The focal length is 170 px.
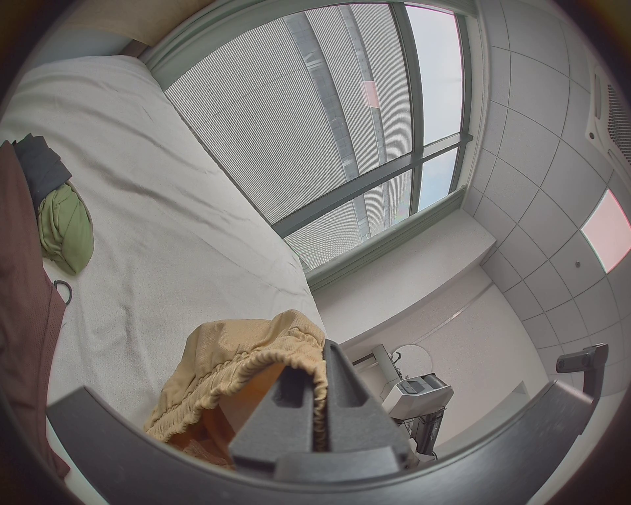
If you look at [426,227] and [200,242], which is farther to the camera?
[426,227]

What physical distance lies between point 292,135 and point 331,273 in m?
1.57

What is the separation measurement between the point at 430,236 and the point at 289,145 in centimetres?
224.8

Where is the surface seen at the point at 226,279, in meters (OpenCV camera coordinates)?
(-0.278, 0.085, 0.493)

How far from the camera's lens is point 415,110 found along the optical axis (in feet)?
3.66

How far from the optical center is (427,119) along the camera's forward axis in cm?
122.7

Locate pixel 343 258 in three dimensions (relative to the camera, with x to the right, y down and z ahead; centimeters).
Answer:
(33.7, 7.3, 202.3)

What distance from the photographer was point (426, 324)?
225.0 centimetres

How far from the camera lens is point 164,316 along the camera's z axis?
24.3 cm

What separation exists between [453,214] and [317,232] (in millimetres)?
2277

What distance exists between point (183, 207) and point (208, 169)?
41.9 cm

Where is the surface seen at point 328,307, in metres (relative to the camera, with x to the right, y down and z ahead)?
(0.175, 0.732, 2.214)

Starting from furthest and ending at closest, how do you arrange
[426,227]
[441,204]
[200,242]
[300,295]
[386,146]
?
[426,227] → [441,204] → [386,146] → [300,295] → [200,242]

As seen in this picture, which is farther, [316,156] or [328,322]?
[328,322]

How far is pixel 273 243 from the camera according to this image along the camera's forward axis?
120.1 centimetres

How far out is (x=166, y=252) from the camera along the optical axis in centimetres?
31.2

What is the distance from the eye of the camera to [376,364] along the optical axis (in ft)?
7.26

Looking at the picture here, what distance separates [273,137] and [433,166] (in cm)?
188.5

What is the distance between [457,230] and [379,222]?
54.32 inches

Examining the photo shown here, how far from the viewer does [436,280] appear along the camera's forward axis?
6.230ft

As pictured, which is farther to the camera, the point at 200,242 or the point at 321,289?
the point at 321,289

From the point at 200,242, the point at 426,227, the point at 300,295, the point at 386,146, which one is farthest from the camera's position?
the point at 426,227

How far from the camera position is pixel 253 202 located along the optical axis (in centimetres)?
132.6
